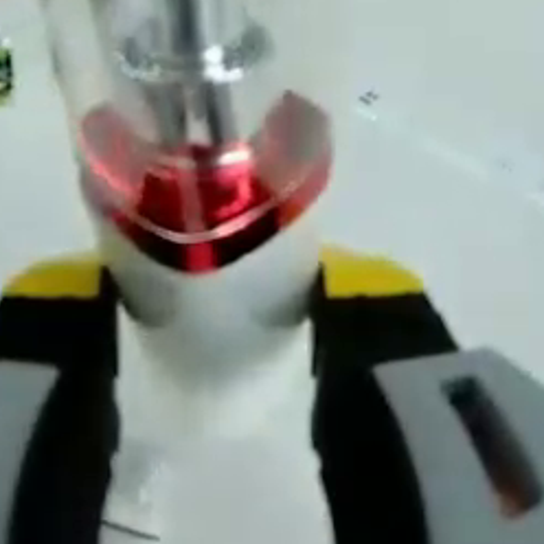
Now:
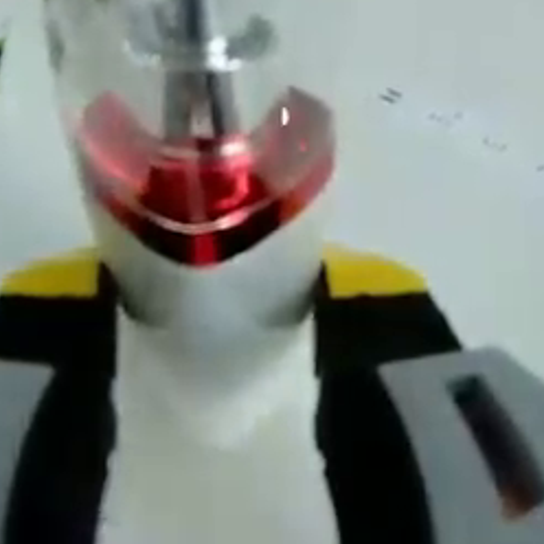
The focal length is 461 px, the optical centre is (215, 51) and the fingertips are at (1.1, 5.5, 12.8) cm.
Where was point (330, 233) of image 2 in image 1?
[327, 235]
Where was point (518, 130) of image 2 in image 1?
[489, 130]
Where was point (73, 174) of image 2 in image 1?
[75, 182]
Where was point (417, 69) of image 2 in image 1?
[391, 66]
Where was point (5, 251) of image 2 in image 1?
[10, 257]
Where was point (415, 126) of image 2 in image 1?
[391, 126]
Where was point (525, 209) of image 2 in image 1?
[492, 204]
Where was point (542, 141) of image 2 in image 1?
[512, 141]
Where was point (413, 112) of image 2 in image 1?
[389, 113]
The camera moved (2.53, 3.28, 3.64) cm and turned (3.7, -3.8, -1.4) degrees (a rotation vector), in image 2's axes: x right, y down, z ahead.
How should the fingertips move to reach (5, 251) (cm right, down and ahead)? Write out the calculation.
Match in image 1: (10, 257)
Lens distortion: too large to triangulate
Depth ≈ 19.8 cm
Right of the camera ≈ -10.5 cm
Down from the camera ≈ 10.0 cm
Offset = (right, down, depth) - fingertips = (-10.5, 10.0, 19.8) - (1.1, 5.5, 12.8) = (-11.6, 4.5, 7.0) cm
Would closing now pinch that exact spot? no
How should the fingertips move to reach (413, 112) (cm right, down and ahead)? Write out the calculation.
Match in image 1: (389, 113)
Lens distortion: significant, but it mostly cancels in the depth
Without the rotation = (389, 113) rotated by (-3.7, 3.8, 1.4) degrees = (425, 151)
Shift in y = 151 - 112 = 39 px
Pixels from centre = 151 - 51 = 100 px
Depth = (focal length * move down - pixels from centre * move ahead) / shift = (461 * 3.28 - 100 * 3.64) / 39 = (1512.08 - 364) / 39 = 1148.08 / 39 = 29.4 cm
Right of the camera ≈ 13.6 cm
Down from the camera ≈ 4.3 cm
Offset = (right, down, depth) - fingertips = (13.6, 4.3, 29.4) - (1.1, 5.5, 12.8) = (12.5, -1.2, 16.6) cm
Would closing now pinch that exact spot? no
